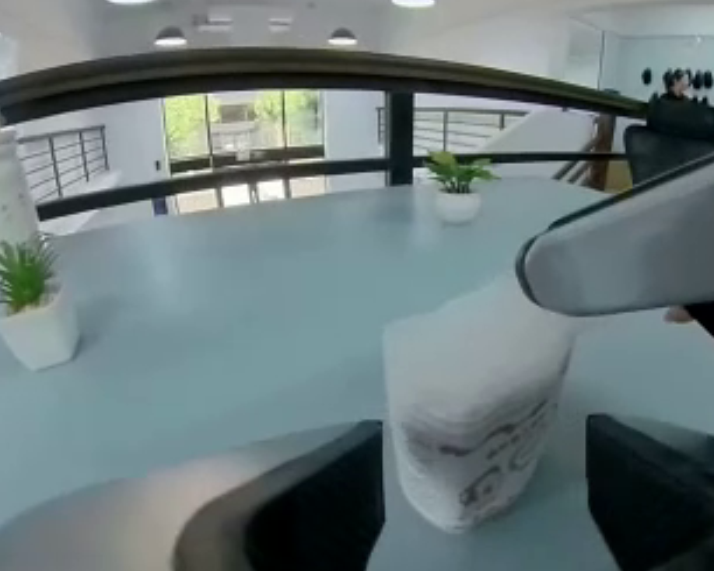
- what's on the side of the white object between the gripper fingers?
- It has dark printed markings that look like lettering or a logo.
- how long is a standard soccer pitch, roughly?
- A standard soccer pitch is roughly 105 metres long.
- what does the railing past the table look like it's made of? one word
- Metal
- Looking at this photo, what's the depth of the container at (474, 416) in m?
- 0.093 m
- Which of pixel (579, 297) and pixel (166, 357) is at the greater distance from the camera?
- pixel (166, 357)
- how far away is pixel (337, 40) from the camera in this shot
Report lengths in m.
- 5.248 m
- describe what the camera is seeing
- A gripper is around a white object with dark printing on a blue-grey table, with two small potted plants, a dark railing and a bright open interior behind it.
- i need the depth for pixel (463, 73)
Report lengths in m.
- 0.715 m
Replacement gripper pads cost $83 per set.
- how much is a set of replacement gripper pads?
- A set costs $83.
